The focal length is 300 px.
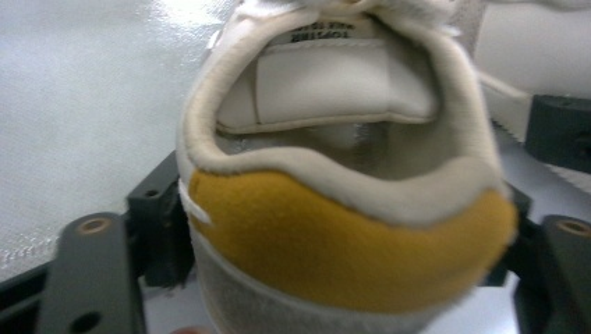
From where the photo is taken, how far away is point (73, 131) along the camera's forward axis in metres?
0.12

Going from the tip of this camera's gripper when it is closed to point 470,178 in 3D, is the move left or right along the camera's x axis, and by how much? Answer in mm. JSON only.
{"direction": "right", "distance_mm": 29}

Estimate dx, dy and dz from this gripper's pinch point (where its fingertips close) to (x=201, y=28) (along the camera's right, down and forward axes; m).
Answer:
(-0.053, -0.066, 0.045)

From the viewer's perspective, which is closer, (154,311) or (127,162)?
(154,311)

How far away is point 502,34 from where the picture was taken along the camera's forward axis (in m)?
0.10

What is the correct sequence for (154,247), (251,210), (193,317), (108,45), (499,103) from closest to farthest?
(251,210), (154,247), (193,317), (499,103), (108,45)

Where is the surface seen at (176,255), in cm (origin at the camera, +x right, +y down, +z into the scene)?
(-2.9, 2.2, 7.4)

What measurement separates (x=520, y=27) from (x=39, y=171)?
0.18 meters

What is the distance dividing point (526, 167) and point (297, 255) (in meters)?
0.13

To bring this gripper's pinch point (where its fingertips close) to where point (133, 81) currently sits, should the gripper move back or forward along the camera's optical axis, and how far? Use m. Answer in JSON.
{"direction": "forward", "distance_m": 0.029}

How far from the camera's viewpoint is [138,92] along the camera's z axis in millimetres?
135

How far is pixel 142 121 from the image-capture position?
12.5cm

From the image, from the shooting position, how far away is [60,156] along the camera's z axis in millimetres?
118

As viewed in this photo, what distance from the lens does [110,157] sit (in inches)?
4.75

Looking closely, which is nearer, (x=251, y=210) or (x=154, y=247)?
(x=251, y=210)

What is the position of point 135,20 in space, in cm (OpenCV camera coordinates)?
(-8.1, -7.5, 15.3)

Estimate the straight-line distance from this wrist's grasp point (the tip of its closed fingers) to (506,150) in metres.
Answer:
0.10

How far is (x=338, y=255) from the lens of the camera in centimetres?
4.9

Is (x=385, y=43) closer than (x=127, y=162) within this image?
Yes

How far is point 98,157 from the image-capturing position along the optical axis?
0.394 ft

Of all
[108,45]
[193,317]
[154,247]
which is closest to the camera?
[154,247]

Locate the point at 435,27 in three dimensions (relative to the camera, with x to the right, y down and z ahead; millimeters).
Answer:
(36, -36, 77)

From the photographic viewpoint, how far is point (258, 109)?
0.07 m

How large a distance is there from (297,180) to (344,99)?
3.0cm

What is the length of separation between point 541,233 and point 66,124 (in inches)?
6.44

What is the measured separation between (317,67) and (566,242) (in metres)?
0.07

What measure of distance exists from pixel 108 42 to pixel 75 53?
0.01 metres
